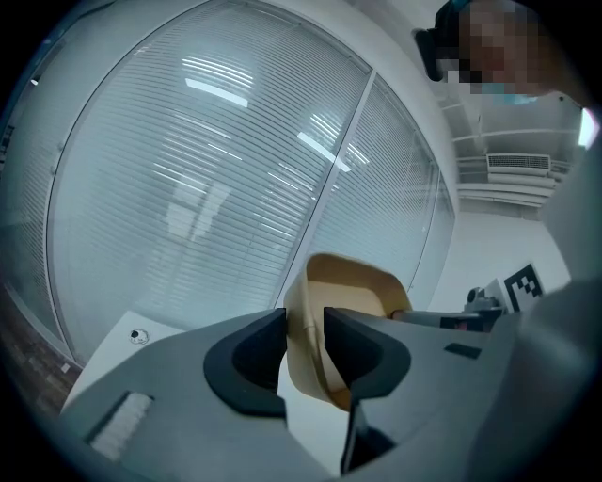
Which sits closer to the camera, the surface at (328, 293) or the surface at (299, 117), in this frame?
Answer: The surface at (328, 293).
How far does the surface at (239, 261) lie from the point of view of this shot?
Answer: 44.1 cm.
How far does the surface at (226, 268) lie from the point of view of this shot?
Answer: 42.5 cm.
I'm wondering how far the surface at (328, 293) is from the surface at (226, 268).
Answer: 40.0 cm.
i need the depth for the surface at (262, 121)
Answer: 38.6 cm.
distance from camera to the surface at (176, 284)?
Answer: 35.7 cm.
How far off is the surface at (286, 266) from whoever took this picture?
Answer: 51.4 cm.
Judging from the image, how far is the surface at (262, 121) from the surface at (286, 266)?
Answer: 51.7 cm.
